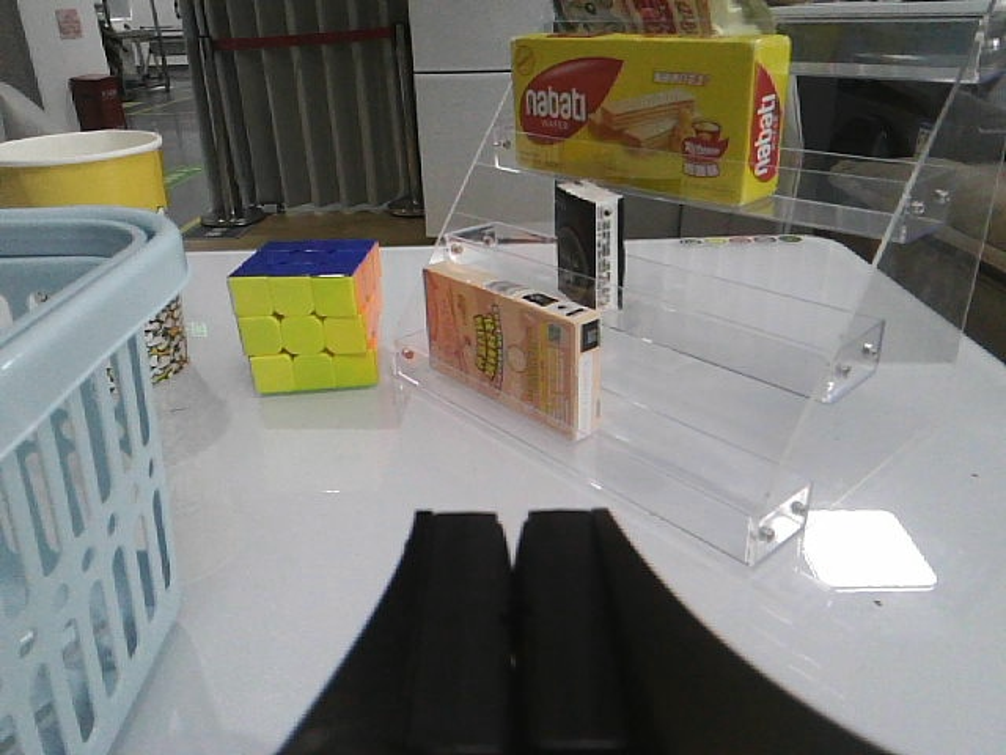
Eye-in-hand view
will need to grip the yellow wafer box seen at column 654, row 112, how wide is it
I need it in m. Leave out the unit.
0.09
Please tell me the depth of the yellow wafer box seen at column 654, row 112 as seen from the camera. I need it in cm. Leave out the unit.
48
